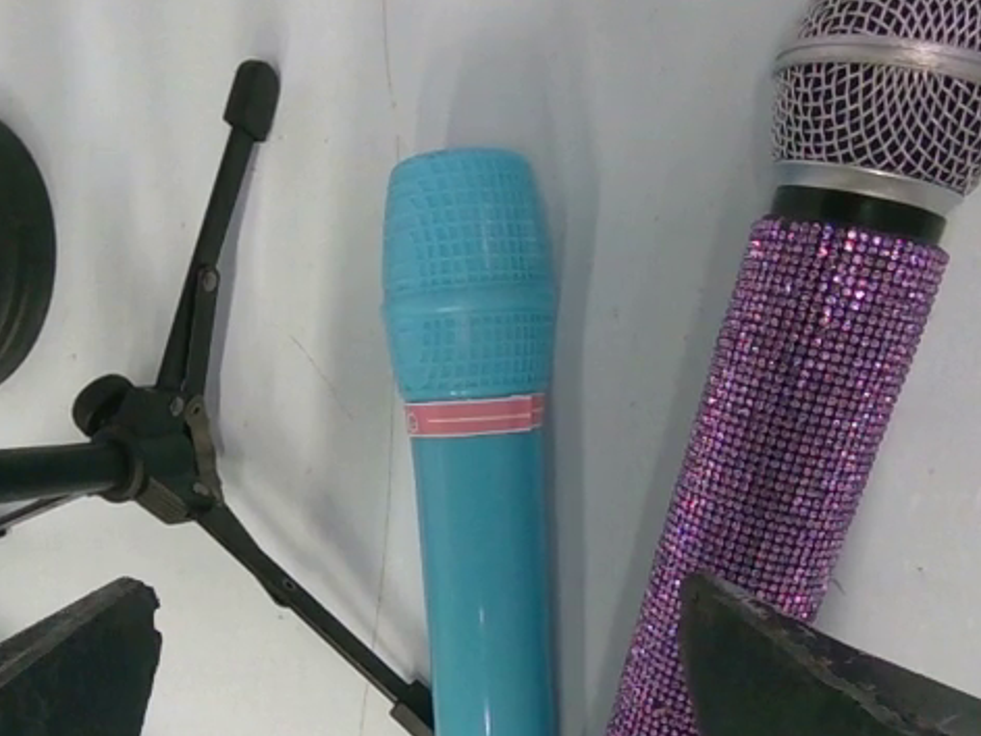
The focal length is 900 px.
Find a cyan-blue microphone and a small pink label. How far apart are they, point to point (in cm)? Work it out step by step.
Cyan-blue microphone: pixel (468, 310), depth: about 21.6 cm
Small pink label: pixel (474, 416), depth: about 22.3 cm
Offset across the image: about 2.5 cm
Depth offset = 22.3 - 21.6 = 0.7 cm
Distance = sqrt(offset across the image^2 + depth offset^2) = sqrt(2.5^2 + 0.7^2) = 2.6 cm
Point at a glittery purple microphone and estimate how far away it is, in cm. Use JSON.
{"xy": [909, 63], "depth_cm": 16.7}
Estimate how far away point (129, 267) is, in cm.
31.1
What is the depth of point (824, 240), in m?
0.18
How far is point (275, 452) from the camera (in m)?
0.29
